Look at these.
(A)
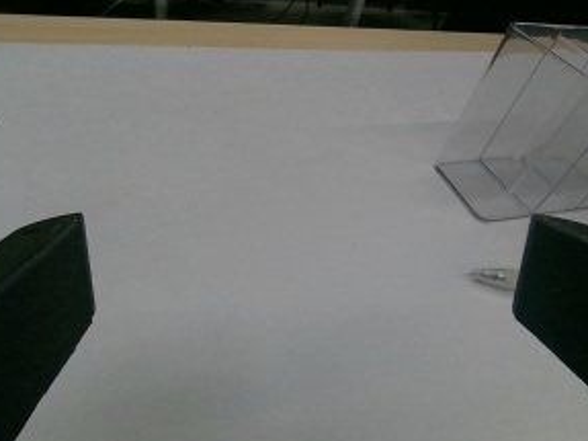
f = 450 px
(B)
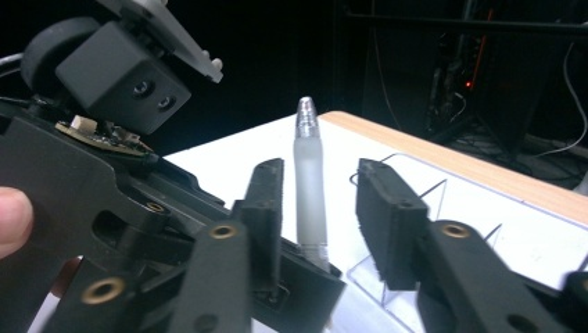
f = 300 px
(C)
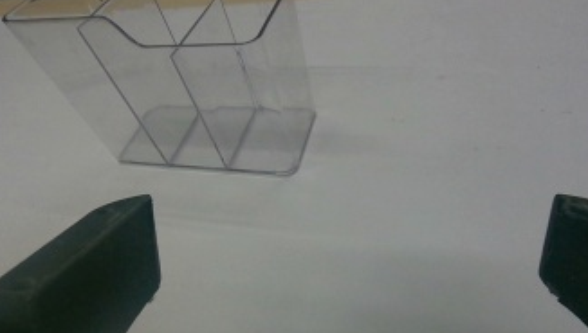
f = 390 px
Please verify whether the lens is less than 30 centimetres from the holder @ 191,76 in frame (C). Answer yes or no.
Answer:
yes
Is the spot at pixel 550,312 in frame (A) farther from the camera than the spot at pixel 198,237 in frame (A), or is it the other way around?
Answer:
Farther: the spot at pixel 198,237 in frame (A)
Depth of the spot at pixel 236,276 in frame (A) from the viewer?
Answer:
That's 21.8 centimetres.
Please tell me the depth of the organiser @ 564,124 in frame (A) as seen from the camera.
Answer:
I'd estimate 23.8 centimetres.
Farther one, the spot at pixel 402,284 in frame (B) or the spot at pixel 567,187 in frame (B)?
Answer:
The spot at pixel 567,187 in frame (B) is the more distant one.
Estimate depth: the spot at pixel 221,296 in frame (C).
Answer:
I'd say 18.4 centimetres.
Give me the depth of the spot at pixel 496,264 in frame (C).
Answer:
Close to 16.8 centimetres.
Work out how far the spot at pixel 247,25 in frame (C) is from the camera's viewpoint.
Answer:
Approximately 22.8 centimetres.
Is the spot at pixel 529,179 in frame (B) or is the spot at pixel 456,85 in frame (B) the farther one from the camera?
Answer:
The spot at pixel 456,85 in frame (B) is further away.
